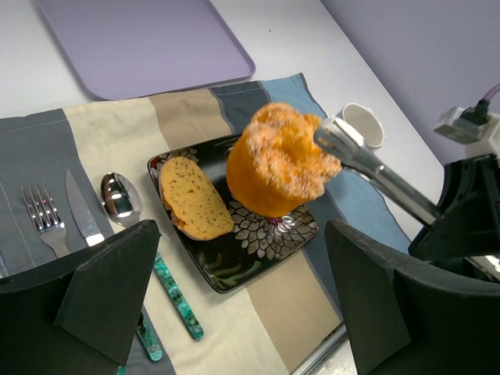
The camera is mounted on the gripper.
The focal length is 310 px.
- Is it false that the lilac tray seen at <130, 48> sits left of the photo's centre?
A) no
B) yes
- A) no
- Suppose someone pokes the lilac tray seen at <130, 48> so it slides left in the picture; does it go toward the centre or away from the centre of the frame?
A) toward the centre
B) away from the centre
- B) away from the centre
